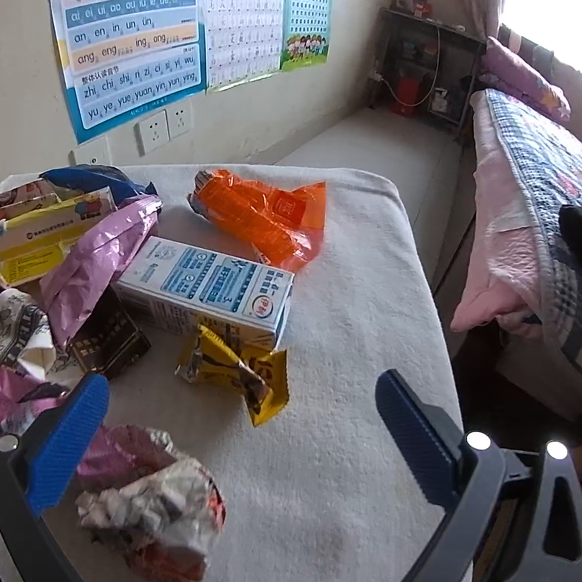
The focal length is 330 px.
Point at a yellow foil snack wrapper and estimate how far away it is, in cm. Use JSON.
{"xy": [254, 375], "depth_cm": 17.3}
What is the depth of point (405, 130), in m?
1.626
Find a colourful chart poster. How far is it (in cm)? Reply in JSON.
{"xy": [128, 28], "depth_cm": 49.3}
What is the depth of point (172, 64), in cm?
64.1
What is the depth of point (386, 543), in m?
0.132
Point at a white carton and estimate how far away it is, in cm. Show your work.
Position in the image: (181, 286)
Endpoints: (123, 272), (287, 316)
Size in the image = √((287 - 123)² + (316 - 272)²) = 170 px
Actual size ≈ 11.3 cm
Depth = focal length × actual size / size in the image = 330 × 11.3 / 170 = 21.9 cm
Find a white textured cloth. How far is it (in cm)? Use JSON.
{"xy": [331, 518], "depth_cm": 14.6}
